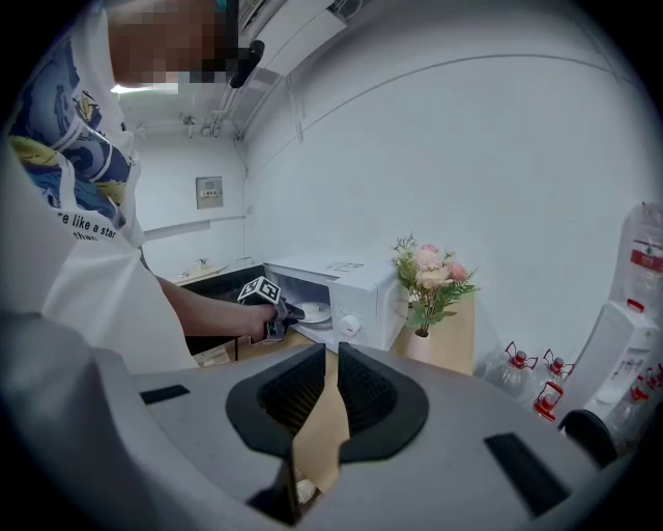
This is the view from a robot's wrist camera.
The spot at (313, 198) vs the spot at (454, 326): is the first one nearer the camera? True or false?
False
Checking: how far is the microwave from my camera right now? [cm] Roughly is fine.
29 cm
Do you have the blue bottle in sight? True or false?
False
